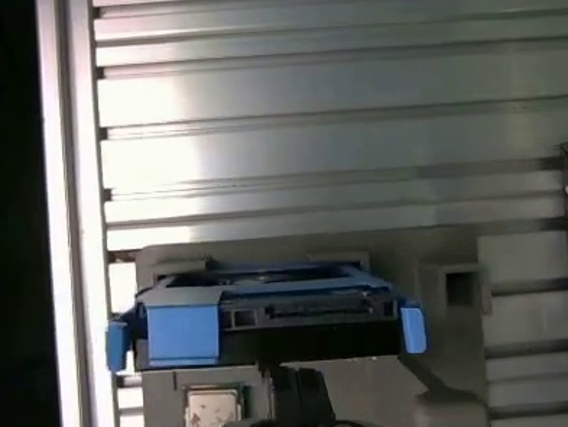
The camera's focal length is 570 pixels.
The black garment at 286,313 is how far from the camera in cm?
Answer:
I can't tell, because I don't see any black garment.
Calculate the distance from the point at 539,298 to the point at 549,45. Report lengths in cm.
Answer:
16.8 cm
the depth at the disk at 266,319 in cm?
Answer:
21.7 cm
